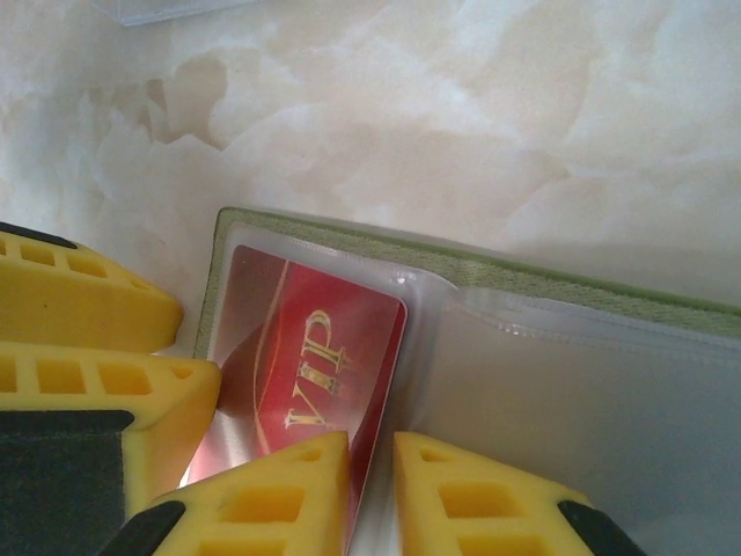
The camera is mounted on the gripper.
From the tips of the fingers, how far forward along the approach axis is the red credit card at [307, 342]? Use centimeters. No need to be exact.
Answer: 2 cm more.
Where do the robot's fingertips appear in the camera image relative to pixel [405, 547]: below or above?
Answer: The robot's fingertips appear above pixel [405, 547] in the camera image.
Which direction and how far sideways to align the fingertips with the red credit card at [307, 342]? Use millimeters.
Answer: Something like 15 mm left.
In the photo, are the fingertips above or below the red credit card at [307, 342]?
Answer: The fingertips appear below the red credit card at [307, 342] in the photo.
